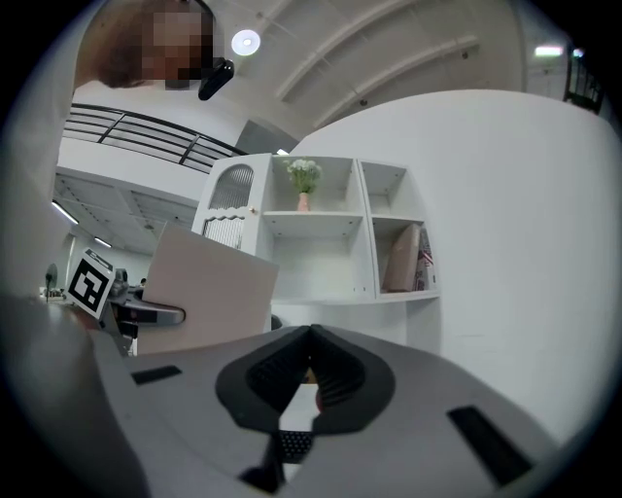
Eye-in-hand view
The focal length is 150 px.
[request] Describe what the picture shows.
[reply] A fisheye view over a gripper's dark jaws shows a white wall cabinet with a vase of flowers and some upright items, a pale panel held by another gripper with a black-and-white marker, and part of a person with a blurred face at the top left.
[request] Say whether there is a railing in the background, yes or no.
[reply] Yes, a dark railing.
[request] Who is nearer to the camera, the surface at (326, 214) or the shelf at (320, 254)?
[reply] The surface at (326, 214).
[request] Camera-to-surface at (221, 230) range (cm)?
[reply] 50.6 cm.
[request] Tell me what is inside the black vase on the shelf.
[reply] The vase is pink rather than black, and it holds white flowers with green stems.
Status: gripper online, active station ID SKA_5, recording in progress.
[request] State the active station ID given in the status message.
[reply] SKA_5
